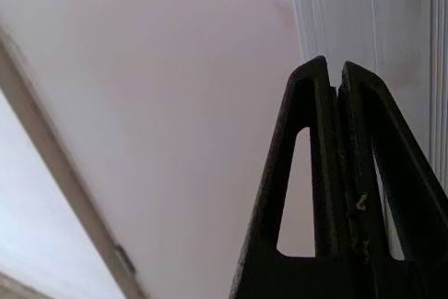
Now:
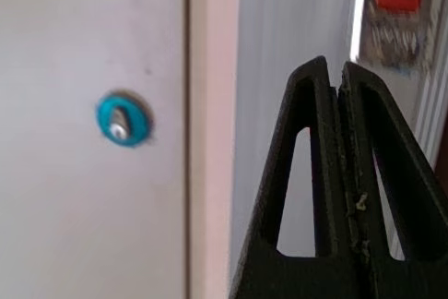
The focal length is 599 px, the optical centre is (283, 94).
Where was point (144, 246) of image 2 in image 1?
[278, 64]
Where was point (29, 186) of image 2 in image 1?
[176, 18]
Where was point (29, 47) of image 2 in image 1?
out of view
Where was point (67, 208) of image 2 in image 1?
[209, 34]
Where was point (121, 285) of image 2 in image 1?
[264, 101]
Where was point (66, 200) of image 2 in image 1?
[207, 27]
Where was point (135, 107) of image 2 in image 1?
out of view
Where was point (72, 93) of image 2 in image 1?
out of view
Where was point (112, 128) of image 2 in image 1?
out of view
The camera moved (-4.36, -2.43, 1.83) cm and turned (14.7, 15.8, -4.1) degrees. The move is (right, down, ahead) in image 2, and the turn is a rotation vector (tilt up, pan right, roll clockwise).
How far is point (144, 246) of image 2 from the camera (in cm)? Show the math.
Same point in image 1: (278, 64)
Lens distortion: small
Corrected for the turn = (278, 64) rotated by (-14.7, -15.8, 4.1) degrees = (102, 216)
Parallax in x = 102 − 144 = -42 px
Pixels from centre = 102 − 283 = -181 px
Depth = (focal length × move right − pixels from centre × move ahead) ÷ parallax = (599 × (-4.36) − (-181) × 1.83) ÷ (-42) = (-2611.64 − (-331.23)) ÷ (-42) = -2280.41 ÷ (-42) = 54.3 cm
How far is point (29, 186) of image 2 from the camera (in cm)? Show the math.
Same point in image 1: (176, 18)
Lens distortion: small
Corrected for the turn = (176, 18) rotated by (-14.7, -15.8, 4.1) degrees = (-8, 159)
Parallax in x = -8 − 29 = -37 px
Pixels from centre = -8 − 283 = -291 px
Depth = (focal length × move right − pixels from centre × move ahead) ÷ parallax = (599 × (-4.36) − (-291) × 1.83) ÷ (-37) = (-2611.64 − (-532.53)) ÷ (-37) = -2079.11 ÷ (-37) = 56.2 cm
